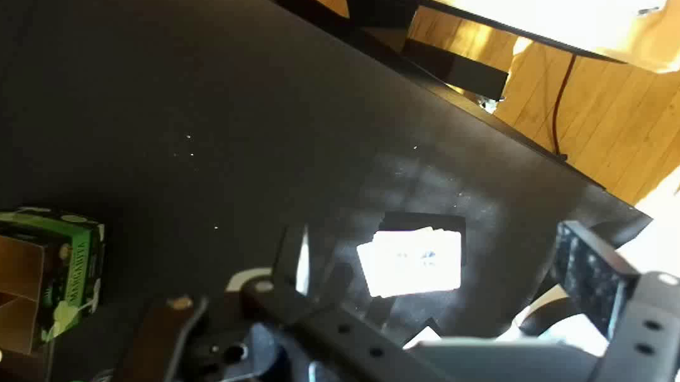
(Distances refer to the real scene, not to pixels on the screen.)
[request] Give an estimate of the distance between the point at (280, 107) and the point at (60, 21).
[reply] About 0.267 m.
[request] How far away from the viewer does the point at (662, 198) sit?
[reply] About 1.357 m.
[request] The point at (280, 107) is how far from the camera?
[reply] About 0.517 m.
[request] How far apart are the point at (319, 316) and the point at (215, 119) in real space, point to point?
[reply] About 0.465 m.
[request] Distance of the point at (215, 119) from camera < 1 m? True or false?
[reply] True.
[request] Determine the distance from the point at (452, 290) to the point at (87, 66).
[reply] About 0.489 m.
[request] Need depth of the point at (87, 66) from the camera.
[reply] About 0.530 m.
